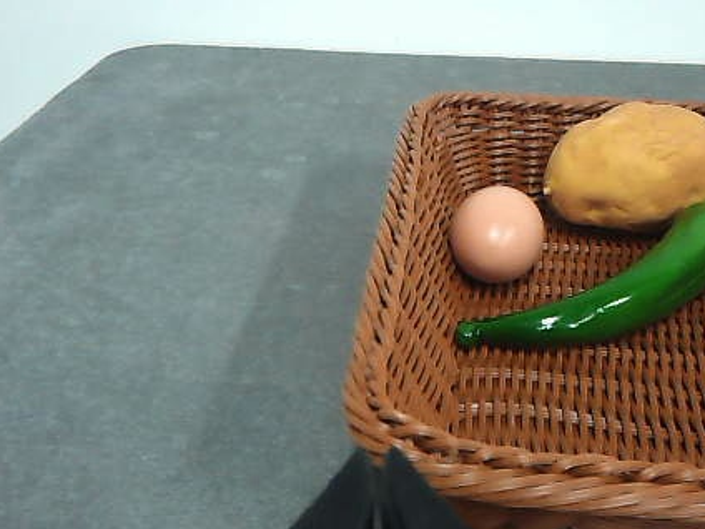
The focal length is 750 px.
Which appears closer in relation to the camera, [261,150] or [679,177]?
[679,177]

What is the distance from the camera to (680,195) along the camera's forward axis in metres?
0.366

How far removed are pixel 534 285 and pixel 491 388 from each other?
3.14 inches

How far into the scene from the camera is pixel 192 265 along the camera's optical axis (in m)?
0.394

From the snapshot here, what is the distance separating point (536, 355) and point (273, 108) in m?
0.351

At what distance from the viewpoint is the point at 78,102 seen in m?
0.605

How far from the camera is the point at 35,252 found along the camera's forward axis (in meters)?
0.405

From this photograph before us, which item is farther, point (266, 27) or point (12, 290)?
point (266, 27)

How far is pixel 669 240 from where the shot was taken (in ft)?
1.098

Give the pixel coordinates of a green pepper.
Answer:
(617, 293)

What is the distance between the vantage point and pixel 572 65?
69.2 centimetres

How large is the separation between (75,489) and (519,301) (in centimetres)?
20.1

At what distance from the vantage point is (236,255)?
15.93 inches

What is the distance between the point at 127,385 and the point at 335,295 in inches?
4.24

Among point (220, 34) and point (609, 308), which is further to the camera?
point (220, 34)

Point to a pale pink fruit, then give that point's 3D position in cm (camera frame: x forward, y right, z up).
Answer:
(497, 233), at (33.4, 6.5, 1.4)

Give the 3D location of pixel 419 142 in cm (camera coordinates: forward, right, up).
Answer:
(37.5, 3.3, 6.1)

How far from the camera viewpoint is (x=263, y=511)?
25.8cm

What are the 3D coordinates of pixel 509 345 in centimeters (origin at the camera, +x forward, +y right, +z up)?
(30.5, 6.4, -3.3)

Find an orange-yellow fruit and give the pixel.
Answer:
(635, 167)
